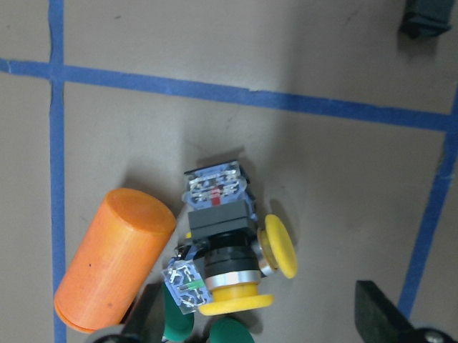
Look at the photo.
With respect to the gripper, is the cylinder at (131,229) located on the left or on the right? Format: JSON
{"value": "left"}

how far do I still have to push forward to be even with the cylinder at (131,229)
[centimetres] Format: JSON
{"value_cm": 2.5}

